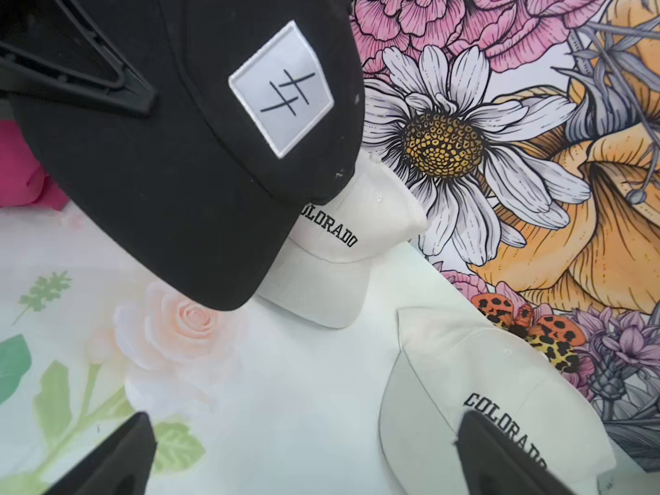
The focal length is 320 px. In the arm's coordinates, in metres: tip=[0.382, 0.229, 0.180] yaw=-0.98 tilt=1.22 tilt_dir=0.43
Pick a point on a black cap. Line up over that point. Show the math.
Black cap: at (196, 181)
Where the gripper would land: (204, 486)
Offset right in the picture: about -0.053 m
Offset up in the picture: about 0.097 m
Picture right, in the arm's axes = (cos(yaw), sin(yaw)) = (cos(-0.98), sin(-0.98)) = (0.557, -0.830)
Picture up, in the arm's axes = (-sin(yaw), cos(yaw)) = (0.830, 0.557)
Move = offset right * picture right + offset up * picture up = -0.053 * (0.557, -0.830) + 0.097 * (0.830, 0.557) = (0.051, 0.098) m
Target = tip + move = (0.382, 0.229) + (0.051, 0.098) = (0.433, 0.327) m
Length of the move = sqrt(0.051^2 + 0.098^2) = 0.110 m
Already lined up (within 0.02 m)? 0.110 >= 0.02, so no
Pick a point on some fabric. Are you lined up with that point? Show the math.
Fabric: at (466, 365)
Where the gripper would land: (204, 486)
Offset right in the picture: about 0.232 m
Offset up in the picture: about 0.100 m
Picture right, in the arm's axes = (cos(yaw), sin(yaw)) = (cos(-0.98), sin(-0.98)) = (0.557, -0.830)
Picture up, in the arm's axes = (-sin(yaw), cos(yaw)) = (0.830, 0.557)
Move = offset right * picture right + offset up * picture up = 0.232 * (0.557, -0.830) + 0.100 * (0.830, 0.557) = (0.212, -0.137) m
Target = tip + move = (0.382, 0.229) + (0.212, -0.137) = (0.594, 0.092) m
Length of the move = sqrt(0.212^2 + (-0.137)^2) = 0.252 m
Lined up (within 0.02 m)? 0.252 >= 0.02, so no
